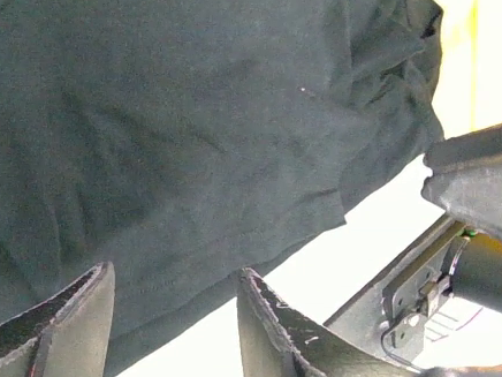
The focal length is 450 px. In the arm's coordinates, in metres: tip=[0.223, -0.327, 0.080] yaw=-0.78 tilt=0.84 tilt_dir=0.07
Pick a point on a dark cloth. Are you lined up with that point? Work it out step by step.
Dark cloth: at (173, 113)
Going straight down, the gripper lands at: (92, 228)
Offset right in the image ≈ 0.041 m
Offset up in the image ≈ 0.049 m
Image right, in the arm's axes = (cos(yaw), sin(yaw)) = (cos(-0.78), sin(-0.78)) = (0.711, -0.703)
Image up, in the arm's axes = (-sin(yaw), cos(yaw)) = (0.703, 0.711)
Move = offset right · image right + offset up · image up = 0.041 · (0.711, -0.703) + 0.049 · (0.703, 0.711) = (0.064, 0.006) m
New position = tip + move = (0.223, -0.327) + (0.064, 0.006) = (0.287, -0.321) m
Distance to move = √(0.064² + 0.006²) = 0.064 m
Lined up (within 0.02 m)? 0.064 ≥ 0.02, so no
